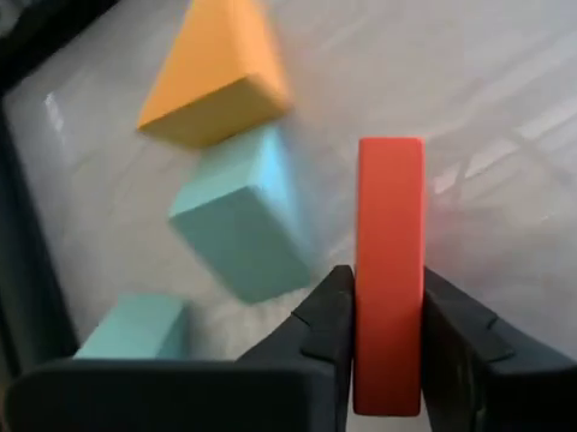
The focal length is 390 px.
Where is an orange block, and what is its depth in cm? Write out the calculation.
Pixel: (218, 94)
Edge pixels: (170, 53), (287, 107)
Size in pixels = sqrt((287 - 170)**2 + (107 - 53)**2) = 129 px
Actual size ~ 4.0 cm
Distance from the camera = focal length * actual size / size in pixels = 390 * 4.0 / 129 = 12.1 cm
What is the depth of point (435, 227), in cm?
12.1
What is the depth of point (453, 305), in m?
0.078
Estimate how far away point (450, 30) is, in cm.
12.4
